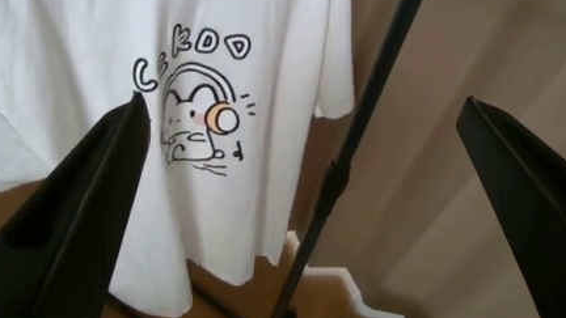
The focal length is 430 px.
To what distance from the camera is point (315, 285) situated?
51.81 inches

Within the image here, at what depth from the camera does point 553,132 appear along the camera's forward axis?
0.735m

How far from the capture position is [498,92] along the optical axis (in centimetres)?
75.0

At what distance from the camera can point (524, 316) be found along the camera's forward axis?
3.404ft
